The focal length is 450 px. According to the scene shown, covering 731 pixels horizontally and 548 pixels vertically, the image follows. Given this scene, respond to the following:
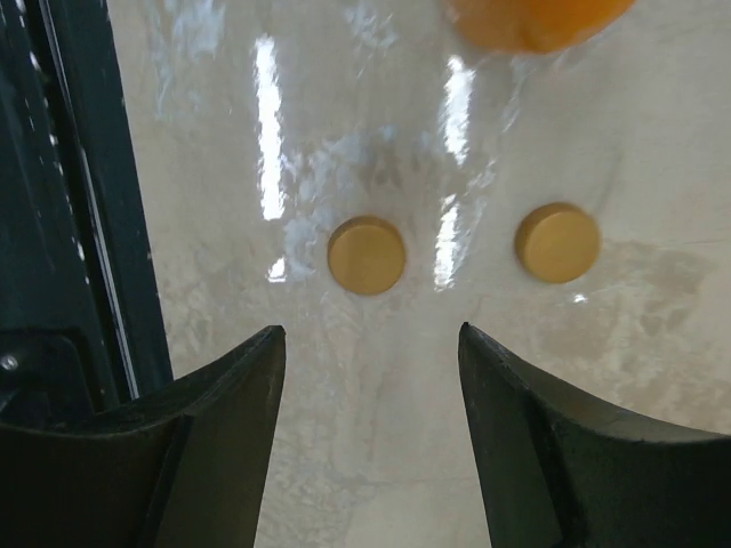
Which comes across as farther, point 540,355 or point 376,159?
point 540,355

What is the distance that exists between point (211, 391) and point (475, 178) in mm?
171

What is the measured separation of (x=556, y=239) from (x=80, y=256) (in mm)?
246

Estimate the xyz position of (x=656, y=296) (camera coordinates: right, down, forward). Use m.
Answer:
(0.154, 0.008, 0.243)

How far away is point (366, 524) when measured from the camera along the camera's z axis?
313 millimetres

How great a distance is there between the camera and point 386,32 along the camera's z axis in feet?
0.645

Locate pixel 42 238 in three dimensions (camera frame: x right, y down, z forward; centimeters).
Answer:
(-17.2, -2.2, 23.0)

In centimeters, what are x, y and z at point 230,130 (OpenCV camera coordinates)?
(-6.9, -7.2, 21.4)

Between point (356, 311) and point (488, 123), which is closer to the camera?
point (488, 123)

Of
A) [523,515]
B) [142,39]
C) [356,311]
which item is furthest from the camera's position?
[356,311]

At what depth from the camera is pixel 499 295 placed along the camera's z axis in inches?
9.62

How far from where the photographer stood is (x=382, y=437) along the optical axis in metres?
0.283

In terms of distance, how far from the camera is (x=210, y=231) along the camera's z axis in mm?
233

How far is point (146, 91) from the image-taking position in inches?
8.16

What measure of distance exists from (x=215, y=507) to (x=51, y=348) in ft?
0.711

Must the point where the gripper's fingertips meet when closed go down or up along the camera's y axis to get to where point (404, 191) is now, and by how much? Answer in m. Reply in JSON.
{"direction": "up", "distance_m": 0.062}

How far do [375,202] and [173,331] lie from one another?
138 mm

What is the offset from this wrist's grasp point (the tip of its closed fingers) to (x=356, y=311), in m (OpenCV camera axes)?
(-0.008, -0.001, 0.100)

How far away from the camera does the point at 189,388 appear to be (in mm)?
91

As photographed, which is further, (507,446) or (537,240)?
(537,240)

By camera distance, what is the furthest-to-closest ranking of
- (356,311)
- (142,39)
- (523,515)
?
(356,311)
(142,39)
(523,515)

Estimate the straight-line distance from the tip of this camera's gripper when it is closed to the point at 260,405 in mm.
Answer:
45

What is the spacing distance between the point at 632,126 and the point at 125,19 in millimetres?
236

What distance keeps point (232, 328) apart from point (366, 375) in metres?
0.082

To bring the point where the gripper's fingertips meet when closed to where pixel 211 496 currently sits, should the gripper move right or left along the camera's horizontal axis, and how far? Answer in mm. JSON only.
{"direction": "left", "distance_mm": 29}

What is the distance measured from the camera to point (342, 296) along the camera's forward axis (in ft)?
0.808

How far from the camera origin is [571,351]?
0.257 meters
